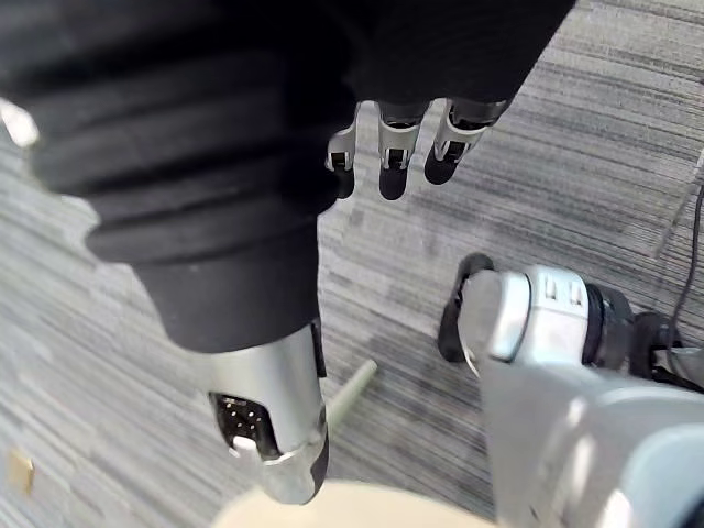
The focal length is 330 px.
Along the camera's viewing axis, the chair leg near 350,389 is 56.6 cm out.
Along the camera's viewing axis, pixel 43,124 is 4.7 cm out.
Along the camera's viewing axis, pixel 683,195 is 48.6 cm out.
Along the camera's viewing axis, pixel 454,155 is 18.4 cm out.
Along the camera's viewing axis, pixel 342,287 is 64.1 cm out.
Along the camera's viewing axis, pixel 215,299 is 6.1 cm out.
